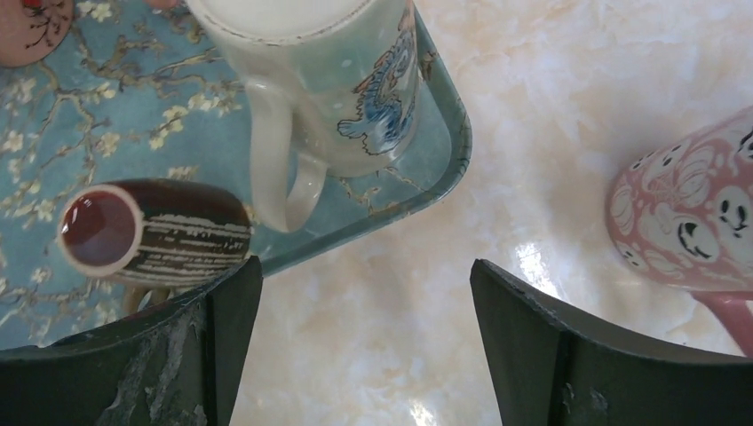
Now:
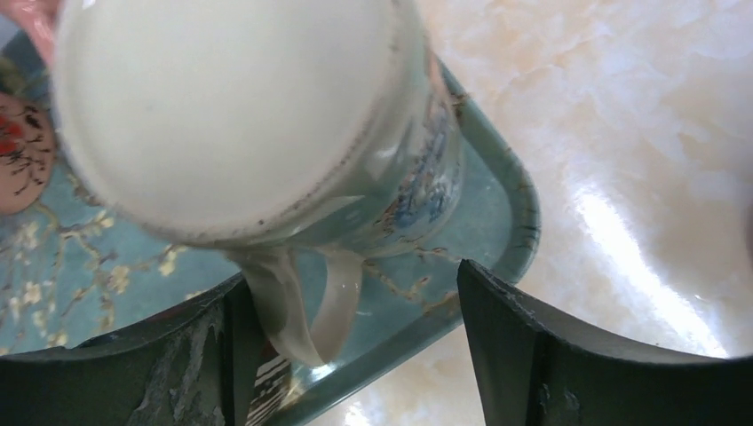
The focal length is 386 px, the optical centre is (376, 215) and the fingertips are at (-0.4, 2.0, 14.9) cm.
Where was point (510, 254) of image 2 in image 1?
[444, 178]
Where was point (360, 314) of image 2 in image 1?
[318, 210]
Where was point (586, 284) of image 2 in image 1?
[494, 215]
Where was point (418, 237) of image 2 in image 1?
[377, 153]
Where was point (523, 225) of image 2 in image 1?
[458, 158]
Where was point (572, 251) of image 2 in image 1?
[489, 189]
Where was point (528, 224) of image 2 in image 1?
[462, 156]
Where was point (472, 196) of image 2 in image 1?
[425, 134]
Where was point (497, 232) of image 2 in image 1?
[438, 163]
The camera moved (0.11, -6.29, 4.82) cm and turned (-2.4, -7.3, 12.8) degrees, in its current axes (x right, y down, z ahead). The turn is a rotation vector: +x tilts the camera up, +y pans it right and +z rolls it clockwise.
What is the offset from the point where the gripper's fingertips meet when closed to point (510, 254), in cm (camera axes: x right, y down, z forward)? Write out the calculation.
Same point in image 1: (444, 178)
Lens distortion: small
Without the rotation = (444, 178) rotated by (2.4, 7.3, -12.8) degrees = (484, 140)
Parallax in y = 140 - 254 = -114 px
Pixels from centre = 140 - 215 = -75 px
Depth = (focal length * move down - pixels from centre * move ahead) / parallax = (386 * (-6.29) - (-75) * 4.82) / (-114) = (-2427.94 - (-361.5)) / (-114) = -2066.44 / (-114) = 18.1 cm
Right of the camera = (x - centre x) * depth / focal length = (510 - 376) * 18.1 / 386 = 6.3 cm
Down from the camera = (y - centre y) * depth / focal length = (254 - 215) * 18.1 / 386 = 1.8 cm
Offset = (right, down, depth) - fingertips = (6.3, 1.8, 18.1) - (-0.4, 2.0, 14.9) = (6.7, -0.2, 3.2) cm
Between the fingers? no
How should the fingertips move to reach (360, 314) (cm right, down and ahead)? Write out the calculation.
Same point in image 1: (318, 210)
Lens distortion: small
Without the rotation = (318, 210) rotated by (2.4, 7.3, -12.8) degrees = (366, 201)
Parallax in y = 201 - 314 = -113 px
Pixels from centre = 201 - 215 = -14 px
Depth = (focal length * move down - pixels from centre * move ahead) / parallax = (386 * (-6.29) - (-14) * 4.82) / (-113) = (-2427.94 - (-67.48)) / (-113) = -2360.46 / (-113) = 20.9 cm
Right of the camera = (x - centre x) * depth / focal length = (360 - 376) * 20.9 / 386 = -0.9 cm
Down from the camera = (y - centre y) * depth / focal length = (314 - 215) * 20.9 / 386 = 5.4 cm
Offset = (right, down, depth) - fingertips = (-0.9, 5.4, 20.9) - (-0.4, 2.0, 14.9) = (-0.5, 3.4, 6.0) cm
Between the fingers? no
